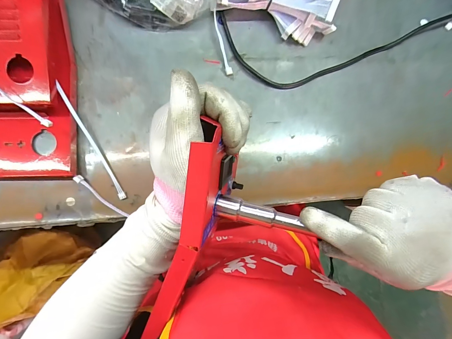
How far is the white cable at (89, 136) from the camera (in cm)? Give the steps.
Edge pixels: (56, 79), (125, 199)
Real size ≈ 17.5 cm
Size in pixels = sqrt((125 - 56)^2 + (199 - 79)^2) = 138 px
Focal length ≈ 250 px
Distance from the camera = focal length * real size / size in pixels = 250 * 17.5 / 138 = 31.7 cm
